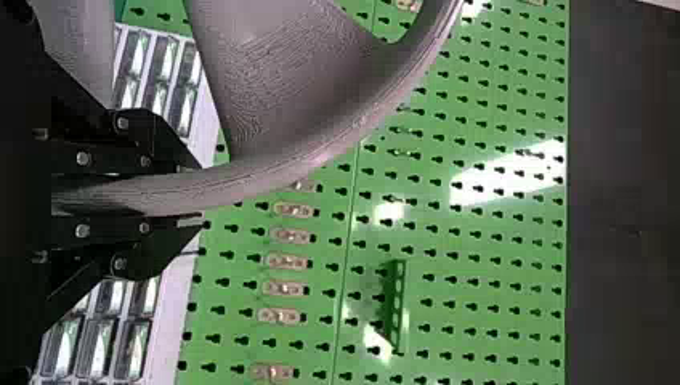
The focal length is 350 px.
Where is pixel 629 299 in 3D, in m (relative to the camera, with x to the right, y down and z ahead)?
(0.720, 0.259, 0.857)

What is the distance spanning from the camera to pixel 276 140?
135mm

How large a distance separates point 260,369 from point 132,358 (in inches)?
9.42

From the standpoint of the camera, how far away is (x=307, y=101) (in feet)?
0.46

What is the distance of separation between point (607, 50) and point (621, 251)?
0.55 m

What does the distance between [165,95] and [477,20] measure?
0.71 m

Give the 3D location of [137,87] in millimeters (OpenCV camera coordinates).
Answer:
(-303, -161, 509)

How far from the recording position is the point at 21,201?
0.254ft

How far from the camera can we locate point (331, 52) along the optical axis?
0.14m

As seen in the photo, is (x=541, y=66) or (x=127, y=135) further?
(x=541, y=66)

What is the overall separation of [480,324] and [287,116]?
71.3cm

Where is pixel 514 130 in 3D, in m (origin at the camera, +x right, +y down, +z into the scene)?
(0.394, -0.149, 0.788)

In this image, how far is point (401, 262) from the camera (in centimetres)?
65.1

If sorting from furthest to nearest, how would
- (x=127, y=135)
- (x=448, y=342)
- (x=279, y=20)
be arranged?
(x=448, y=342) > (x=279, y=20) > (x=127, y=135)

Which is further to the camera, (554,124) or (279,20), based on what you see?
(554,124)

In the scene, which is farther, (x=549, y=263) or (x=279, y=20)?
(x=549, y=263)

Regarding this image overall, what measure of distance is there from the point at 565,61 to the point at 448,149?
40.0 cm

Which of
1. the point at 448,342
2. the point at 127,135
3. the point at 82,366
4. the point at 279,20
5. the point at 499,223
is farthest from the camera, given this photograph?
the point at 499,223

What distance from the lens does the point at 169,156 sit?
125 mm

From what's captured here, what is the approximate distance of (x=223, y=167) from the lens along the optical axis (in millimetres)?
116

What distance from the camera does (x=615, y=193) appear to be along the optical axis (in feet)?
2.92

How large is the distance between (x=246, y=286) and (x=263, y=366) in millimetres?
147

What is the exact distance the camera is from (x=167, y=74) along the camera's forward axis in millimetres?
517
